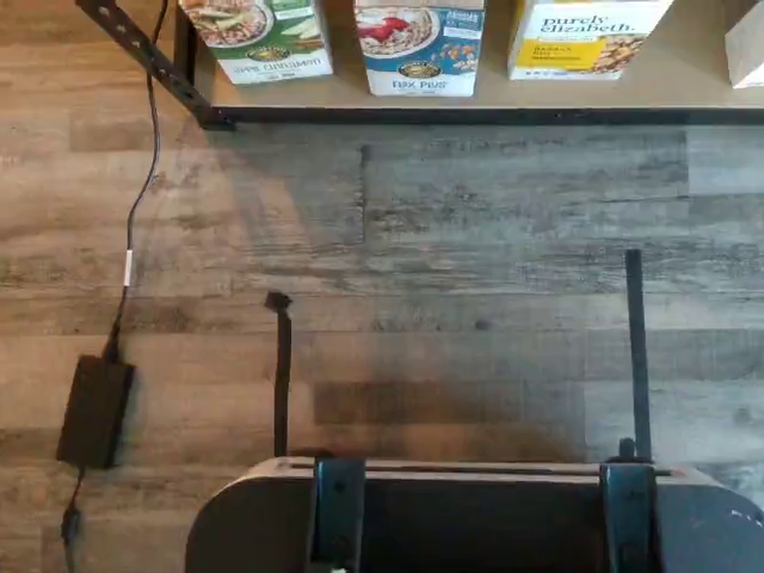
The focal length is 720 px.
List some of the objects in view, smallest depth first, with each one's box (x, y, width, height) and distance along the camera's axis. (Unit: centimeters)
blue cereal box: [355, 0, 130, 97]; 75.2 cm
white yellow cereal box: [509, 0, 163, 80]; 75.4 cm
green oatmeal box: [179, 0, 153, 85]; 77.5 cm
black power adapter: [56, 356, 78, 113]; 95.2 cm

